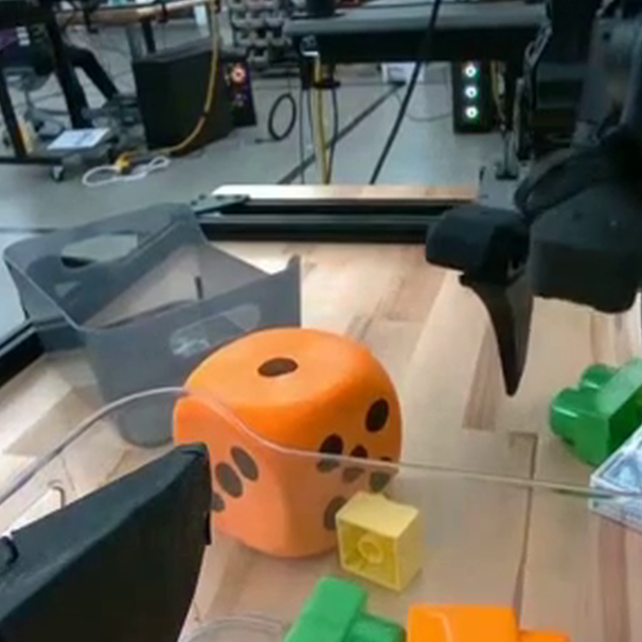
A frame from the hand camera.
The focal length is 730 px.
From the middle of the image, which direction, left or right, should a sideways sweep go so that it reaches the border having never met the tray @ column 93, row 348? Right.
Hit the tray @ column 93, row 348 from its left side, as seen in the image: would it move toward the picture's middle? Yes.
